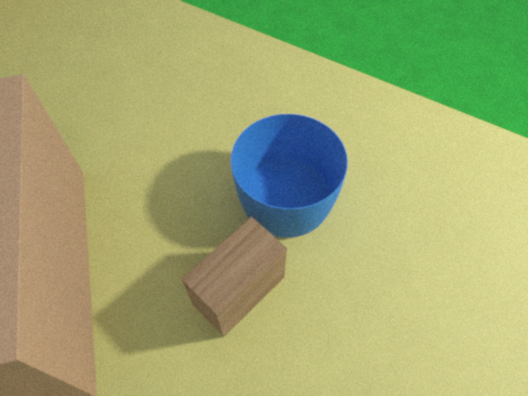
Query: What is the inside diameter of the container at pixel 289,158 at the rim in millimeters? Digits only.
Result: 117
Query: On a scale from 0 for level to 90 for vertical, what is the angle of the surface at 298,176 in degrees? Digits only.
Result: 0
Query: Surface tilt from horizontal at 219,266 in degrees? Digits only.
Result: 0
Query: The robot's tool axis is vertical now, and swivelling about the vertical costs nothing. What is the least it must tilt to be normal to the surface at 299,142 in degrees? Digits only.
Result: 84
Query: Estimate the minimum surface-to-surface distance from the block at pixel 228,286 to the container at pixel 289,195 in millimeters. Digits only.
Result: 16
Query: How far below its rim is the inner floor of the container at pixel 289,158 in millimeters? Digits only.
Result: 74
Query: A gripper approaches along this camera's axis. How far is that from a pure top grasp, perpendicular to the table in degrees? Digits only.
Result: 31
